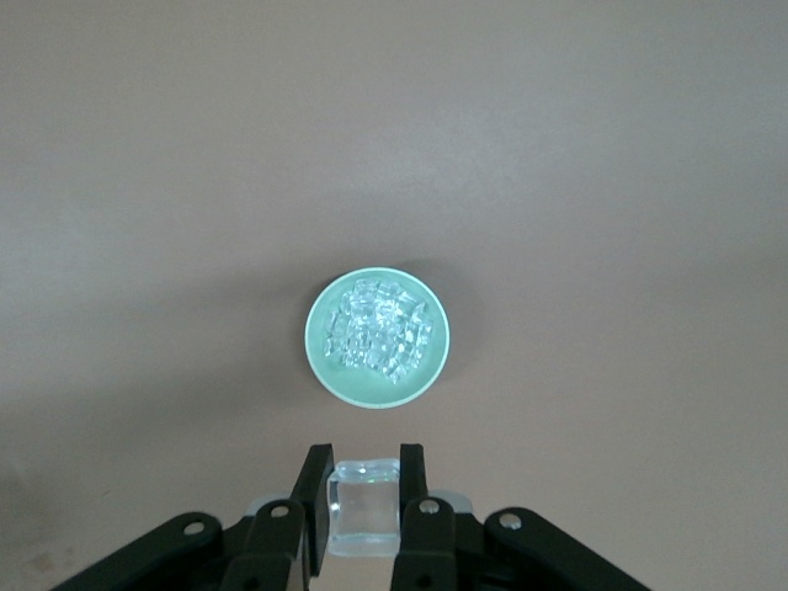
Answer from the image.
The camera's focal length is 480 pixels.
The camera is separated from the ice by 18.5 inches.
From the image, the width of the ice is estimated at 3.7 inches.
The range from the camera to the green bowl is 17.9 inches.
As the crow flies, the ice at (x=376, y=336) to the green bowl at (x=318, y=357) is 2.3 inches.
